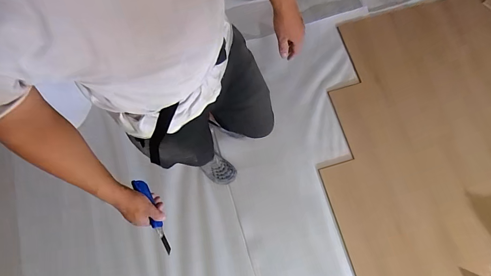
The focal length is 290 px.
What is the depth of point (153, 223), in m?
0.676
